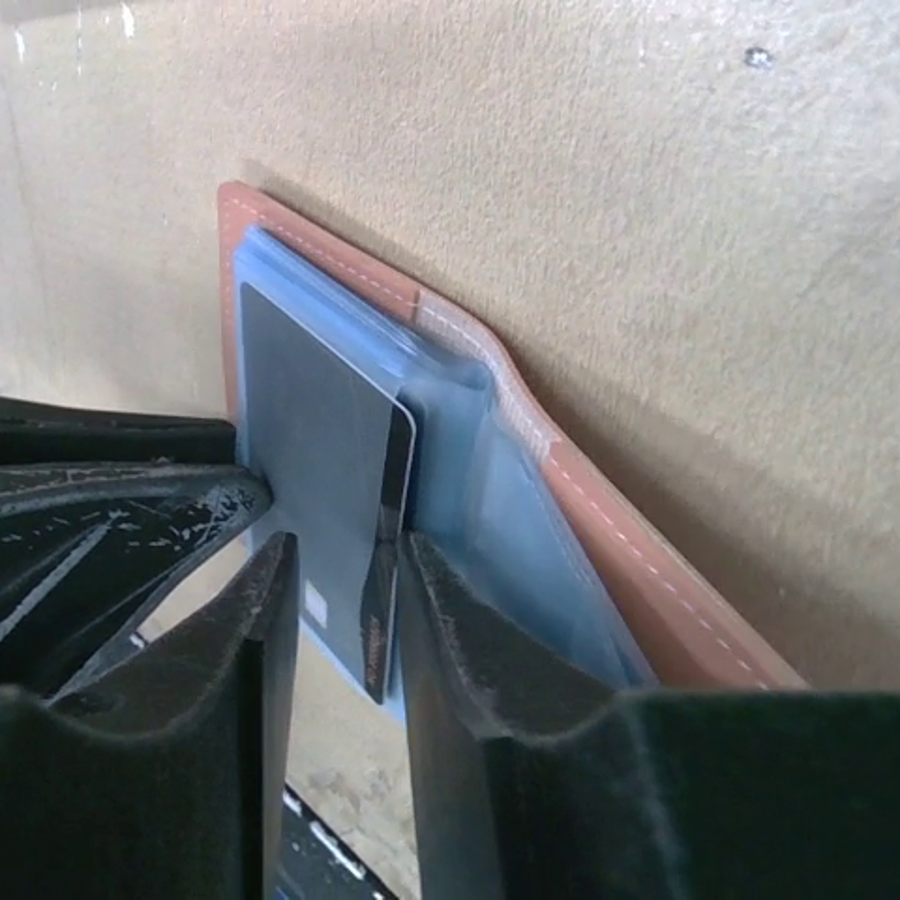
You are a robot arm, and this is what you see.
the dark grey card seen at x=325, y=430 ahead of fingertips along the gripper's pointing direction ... 2.4 cm
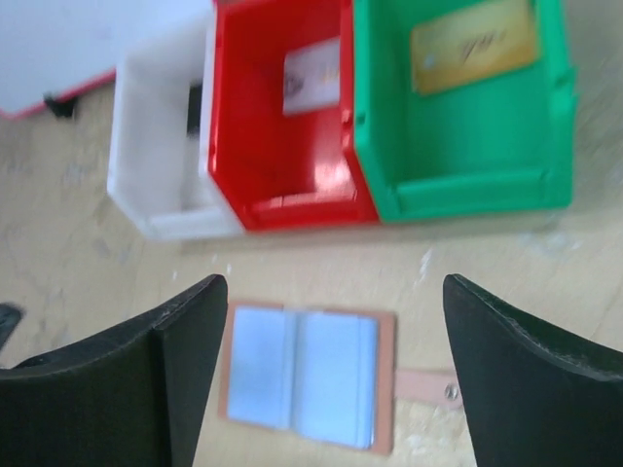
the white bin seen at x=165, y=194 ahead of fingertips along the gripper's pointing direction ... 21.6 cm
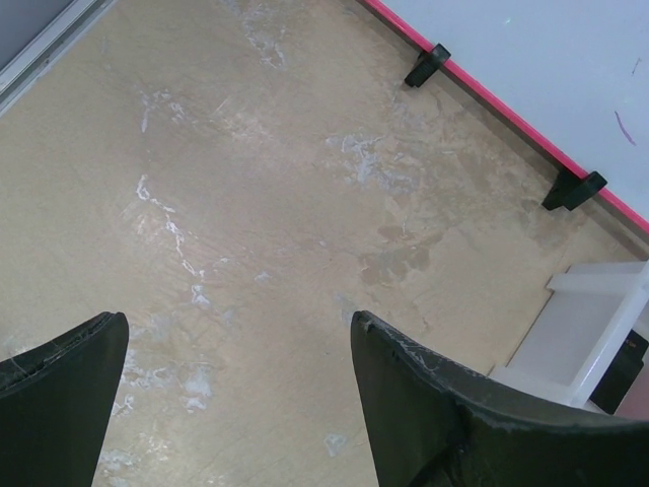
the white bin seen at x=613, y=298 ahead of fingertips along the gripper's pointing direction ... 8.6 cm
